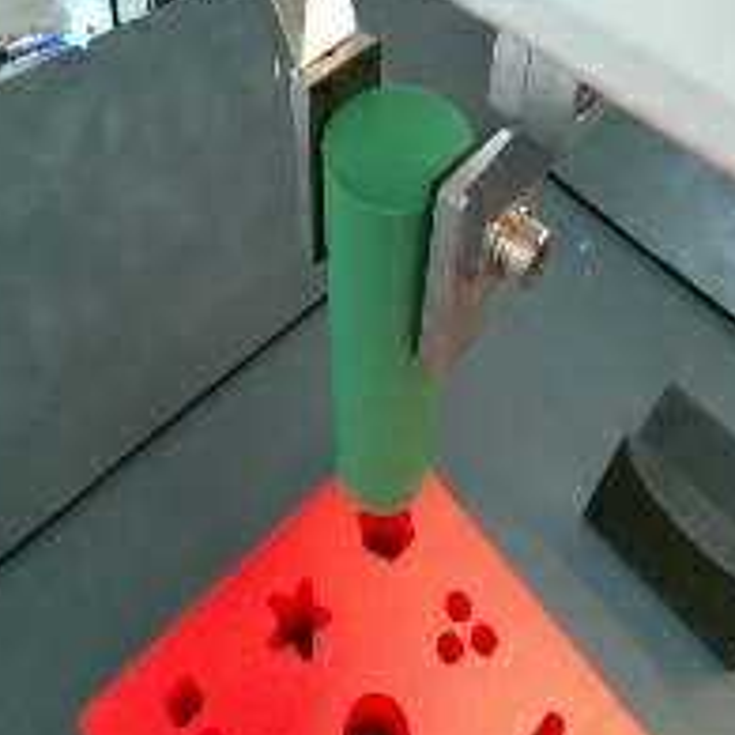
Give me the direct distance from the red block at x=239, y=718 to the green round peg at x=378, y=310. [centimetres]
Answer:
23.6
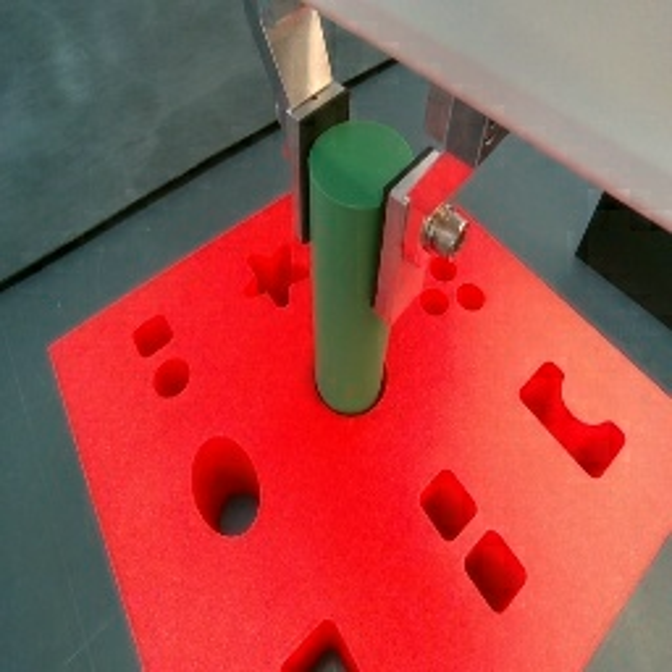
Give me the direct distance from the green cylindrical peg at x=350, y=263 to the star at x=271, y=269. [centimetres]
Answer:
12.2
